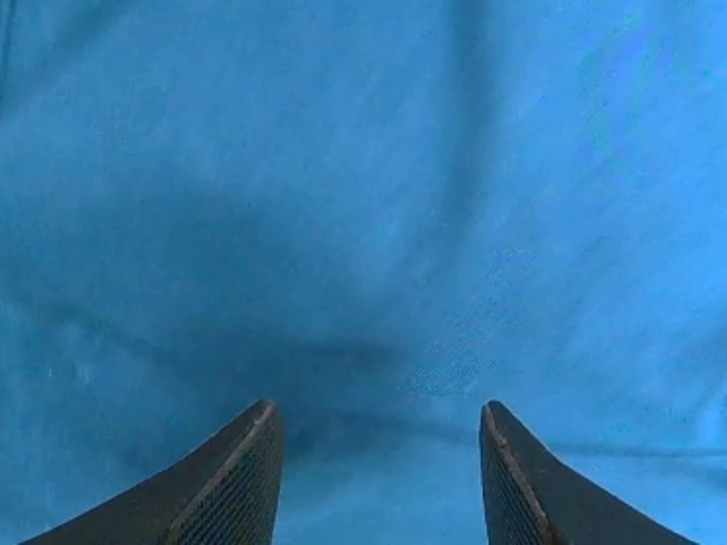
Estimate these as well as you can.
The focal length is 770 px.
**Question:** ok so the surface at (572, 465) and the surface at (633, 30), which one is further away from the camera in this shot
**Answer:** the surface at (572, 465)

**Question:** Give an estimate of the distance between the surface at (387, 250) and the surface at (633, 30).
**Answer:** 3 in

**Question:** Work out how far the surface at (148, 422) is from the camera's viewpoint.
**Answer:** 6 in

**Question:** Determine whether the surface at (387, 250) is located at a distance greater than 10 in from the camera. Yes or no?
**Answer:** no

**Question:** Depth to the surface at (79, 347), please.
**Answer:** 6 in

